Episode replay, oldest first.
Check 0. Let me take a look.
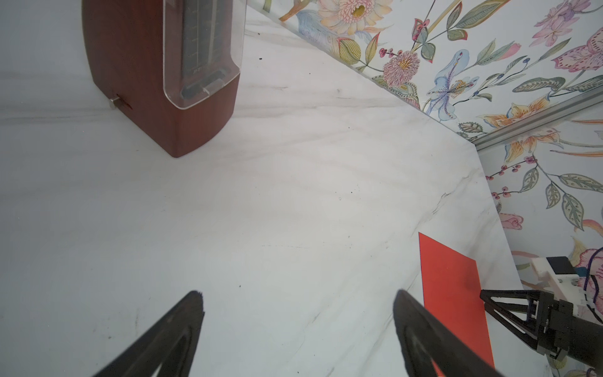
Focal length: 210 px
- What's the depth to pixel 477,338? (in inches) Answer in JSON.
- {"answer_in": 15.1}
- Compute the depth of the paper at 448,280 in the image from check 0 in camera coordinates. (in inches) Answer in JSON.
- {"answer_in": 15.4}
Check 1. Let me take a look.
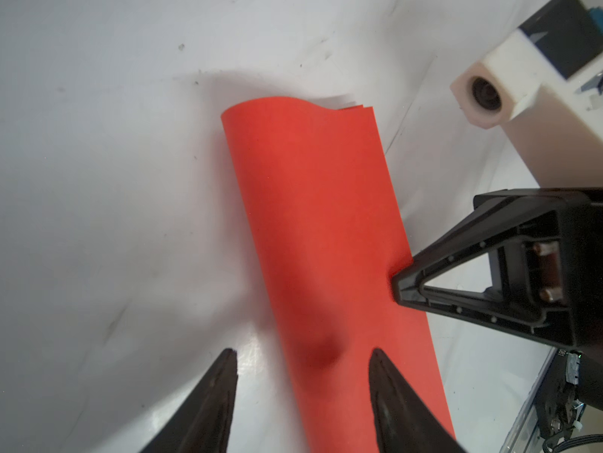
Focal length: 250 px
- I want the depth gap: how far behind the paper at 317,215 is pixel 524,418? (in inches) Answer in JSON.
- {"answer_in": 6.8}
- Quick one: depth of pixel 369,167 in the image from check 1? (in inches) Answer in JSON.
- {"answer_in": 5.4}
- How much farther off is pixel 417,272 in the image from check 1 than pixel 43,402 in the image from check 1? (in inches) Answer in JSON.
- {"answer_in": 1.8}
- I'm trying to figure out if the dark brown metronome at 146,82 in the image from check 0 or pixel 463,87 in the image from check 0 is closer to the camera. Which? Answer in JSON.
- {"answer": "dark brown metronome at 146,82 in the image from check 0"}
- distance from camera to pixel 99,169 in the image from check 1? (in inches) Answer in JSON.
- {"answer_in": 3.6}
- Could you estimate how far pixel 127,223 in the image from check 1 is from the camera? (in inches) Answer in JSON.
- {"answer_in": 3.8}
